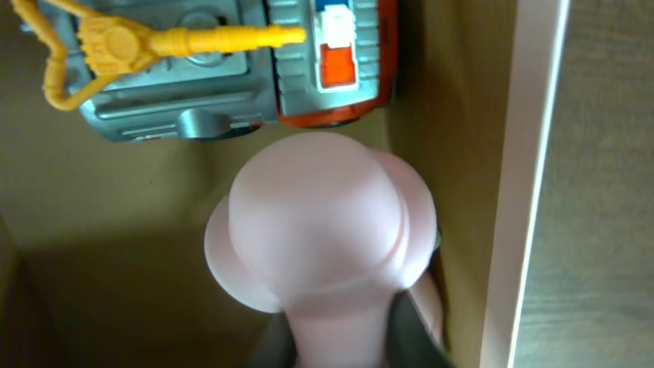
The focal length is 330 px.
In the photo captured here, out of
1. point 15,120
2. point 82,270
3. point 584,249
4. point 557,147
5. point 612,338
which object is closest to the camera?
point 15,120

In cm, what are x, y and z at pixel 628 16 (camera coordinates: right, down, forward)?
(16.0, -8.7, 17.3)

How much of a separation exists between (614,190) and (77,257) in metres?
0.315

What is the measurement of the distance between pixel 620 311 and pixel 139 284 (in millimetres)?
331

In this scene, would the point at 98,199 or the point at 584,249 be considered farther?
the point at 584,249

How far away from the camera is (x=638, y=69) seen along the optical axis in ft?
0.602

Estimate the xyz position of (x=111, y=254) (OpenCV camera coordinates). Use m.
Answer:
(-0.109, 0.037, 0.170)

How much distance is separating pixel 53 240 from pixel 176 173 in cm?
7.0

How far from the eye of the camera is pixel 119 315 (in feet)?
0.595

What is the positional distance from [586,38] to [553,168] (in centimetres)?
7.1

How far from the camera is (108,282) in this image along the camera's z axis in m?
0.175

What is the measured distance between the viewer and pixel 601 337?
0.252m

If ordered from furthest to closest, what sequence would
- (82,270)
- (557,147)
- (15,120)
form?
1. (557,147)
2. (82,270)
3. (15,120)

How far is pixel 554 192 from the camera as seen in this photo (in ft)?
0.661

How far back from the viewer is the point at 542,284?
0.224m

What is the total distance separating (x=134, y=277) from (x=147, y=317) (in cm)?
2.7

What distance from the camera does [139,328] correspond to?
18.6 centimetres

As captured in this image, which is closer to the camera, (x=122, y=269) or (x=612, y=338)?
(x=122, y=269)

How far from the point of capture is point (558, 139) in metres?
0.190

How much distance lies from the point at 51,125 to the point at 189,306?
4.45 inches

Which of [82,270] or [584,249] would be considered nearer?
[82,270]

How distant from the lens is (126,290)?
0.582ft

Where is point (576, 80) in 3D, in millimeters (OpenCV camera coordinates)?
(139, -56, 180)
